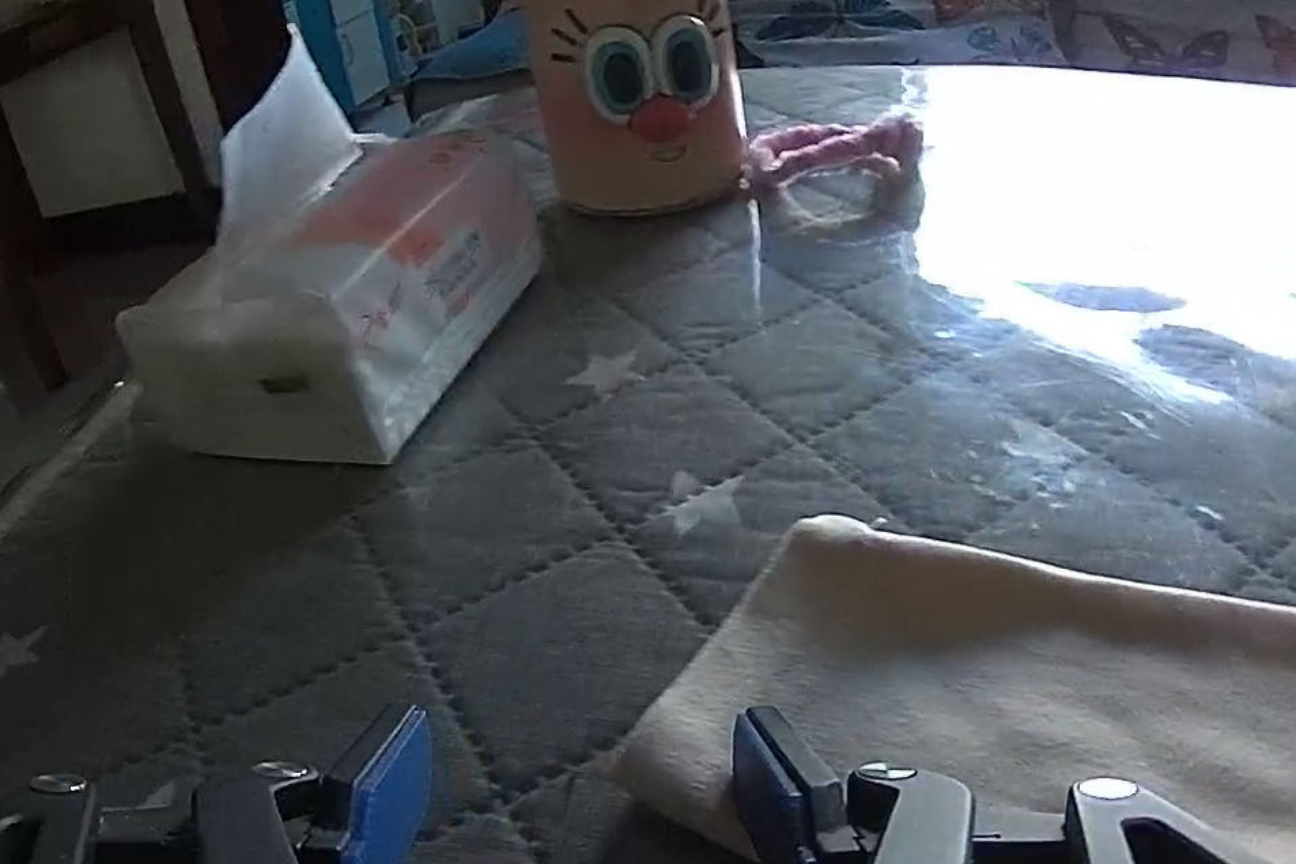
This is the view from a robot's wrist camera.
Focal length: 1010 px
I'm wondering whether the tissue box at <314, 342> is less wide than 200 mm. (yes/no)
yes
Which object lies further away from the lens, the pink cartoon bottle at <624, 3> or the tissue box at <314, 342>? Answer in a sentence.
In this photo, of the pink cartoon bottle at <624, 3> and the tissue box at <314, 342>, the more distant one is the pink cartoon bottle.
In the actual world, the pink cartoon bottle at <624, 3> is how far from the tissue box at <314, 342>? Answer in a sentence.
The tissue box at <314, 342> lies at a distance from the pink cartoon bottle at <624, 3> of about 0.183 m.
